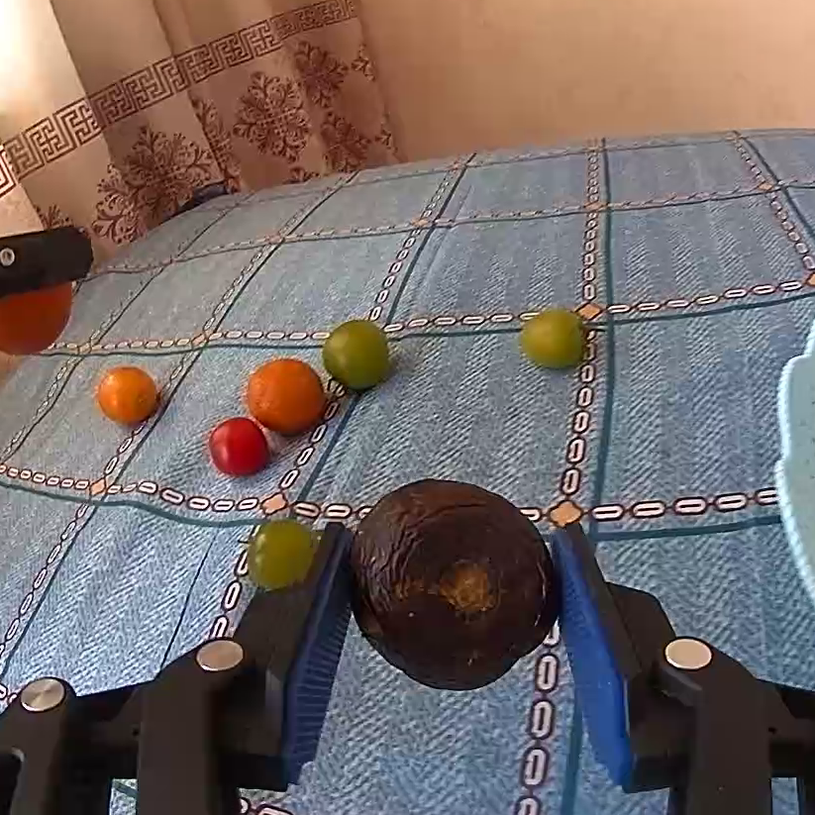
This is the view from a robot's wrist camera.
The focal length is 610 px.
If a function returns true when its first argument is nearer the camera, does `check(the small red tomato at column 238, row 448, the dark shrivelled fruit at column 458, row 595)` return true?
no

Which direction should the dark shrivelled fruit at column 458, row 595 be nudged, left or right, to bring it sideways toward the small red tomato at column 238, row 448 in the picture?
left

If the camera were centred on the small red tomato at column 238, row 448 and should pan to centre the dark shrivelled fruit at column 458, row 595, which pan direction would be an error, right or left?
left

